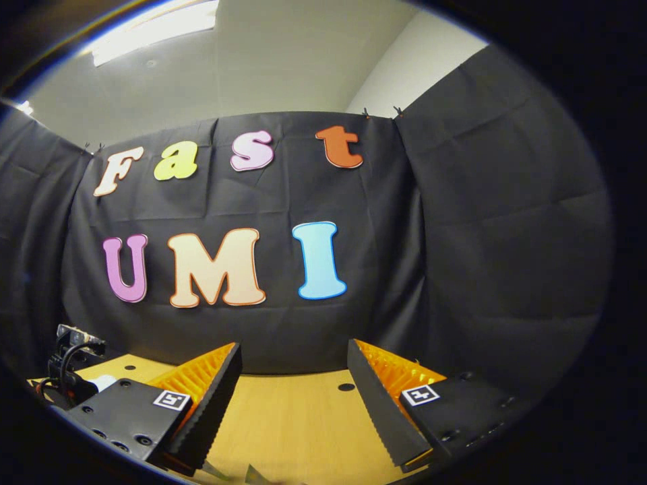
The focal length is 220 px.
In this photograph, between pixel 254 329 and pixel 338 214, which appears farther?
pixel 338 214

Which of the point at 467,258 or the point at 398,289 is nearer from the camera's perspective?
the point at 467,258

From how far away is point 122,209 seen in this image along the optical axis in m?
0.621

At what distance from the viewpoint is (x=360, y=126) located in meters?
0.945

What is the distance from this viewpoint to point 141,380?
15.96 inches

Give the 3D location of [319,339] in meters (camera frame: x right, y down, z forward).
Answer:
(-0.006, 0.386, 0.693)

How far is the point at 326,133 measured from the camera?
2.914ft

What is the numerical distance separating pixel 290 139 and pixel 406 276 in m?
0.818

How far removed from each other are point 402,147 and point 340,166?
38.5 centimetres

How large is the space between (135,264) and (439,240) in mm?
1194

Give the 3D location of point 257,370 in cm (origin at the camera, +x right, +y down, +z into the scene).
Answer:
(-22.4, 52.9, 62.9)

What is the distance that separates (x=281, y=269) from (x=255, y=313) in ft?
0.642

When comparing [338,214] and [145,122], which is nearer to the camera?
[338,214]

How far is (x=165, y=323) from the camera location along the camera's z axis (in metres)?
0.580

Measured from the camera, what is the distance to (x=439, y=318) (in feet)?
2.439

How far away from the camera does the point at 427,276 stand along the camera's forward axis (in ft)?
2.739

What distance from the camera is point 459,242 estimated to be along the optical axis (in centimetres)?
68.8
